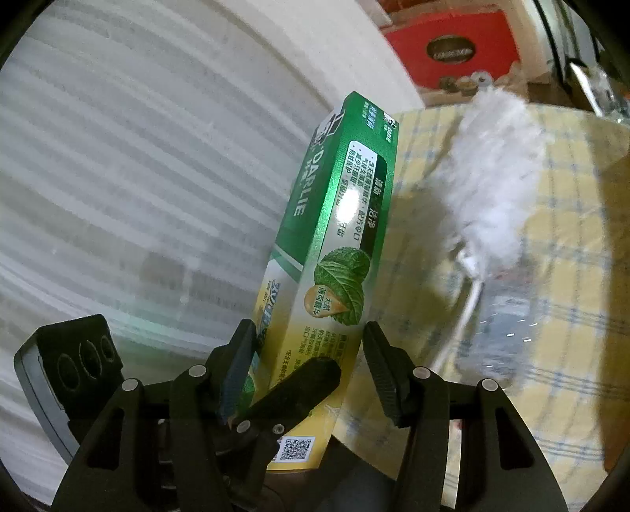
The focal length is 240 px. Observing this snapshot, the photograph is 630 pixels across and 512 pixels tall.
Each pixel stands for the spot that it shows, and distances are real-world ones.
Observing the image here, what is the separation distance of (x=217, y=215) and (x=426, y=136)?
0.340 m

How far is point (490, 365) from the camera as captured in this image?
10.6cm

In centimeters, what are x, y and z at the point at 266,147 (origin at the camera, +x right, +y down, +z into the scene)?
(-6.9, -18.7, 36.2)

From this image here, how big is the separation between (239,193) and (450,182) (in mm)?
326

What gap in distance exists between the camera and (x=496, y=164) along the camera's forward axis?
0.123 meters

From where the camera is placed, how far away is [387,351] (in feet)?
0.298

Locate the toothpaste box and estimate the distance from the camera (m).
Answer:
(335, 252), 0.109 m

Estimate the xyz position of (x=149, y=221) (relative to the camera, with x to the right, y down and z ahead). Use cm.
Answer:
(-24.8, -6.2, 31.8)

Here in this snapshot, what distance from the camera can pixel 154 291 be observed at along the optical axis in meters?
0.338

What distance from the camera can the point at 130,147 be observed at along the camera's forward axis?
24.7 centimetres

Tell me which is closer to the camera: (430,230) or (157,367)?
(430,230)

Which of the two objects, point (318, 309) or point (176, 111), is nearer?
point (318, 309)

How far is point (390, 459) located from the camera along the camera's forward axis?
13.6 centimetres

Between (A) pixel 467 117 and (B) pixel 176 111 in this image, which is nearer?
(A) pixel 467 117

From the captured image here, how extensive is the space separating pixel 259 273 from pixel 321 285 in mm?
394

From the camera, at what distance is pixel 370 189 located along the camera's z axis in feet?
0.396

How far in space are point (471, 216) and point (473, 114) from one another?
0.106 m

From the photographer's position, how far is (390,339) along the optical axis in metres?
0.188

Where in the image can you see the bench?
[551, 252]
